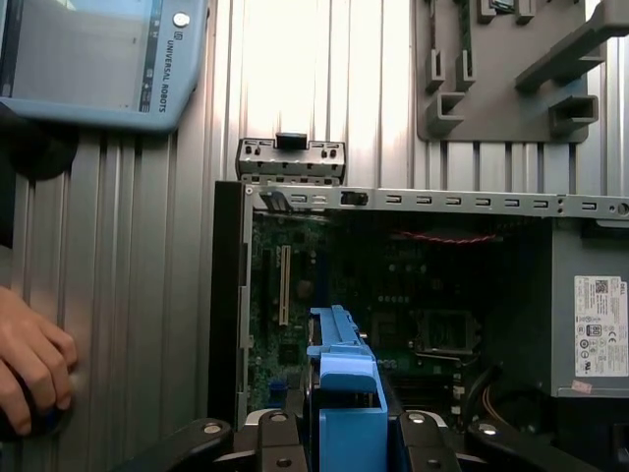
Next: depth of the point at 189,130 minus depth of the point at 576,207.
16.2cm
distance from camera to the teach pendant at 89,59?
41.9cm
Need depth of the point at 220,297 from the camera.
27.3cm
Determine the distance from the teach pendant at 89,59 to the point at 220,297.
33.1cm
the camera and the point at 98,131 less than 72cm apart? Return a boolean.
true
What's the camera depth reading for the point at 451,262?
43.4cm
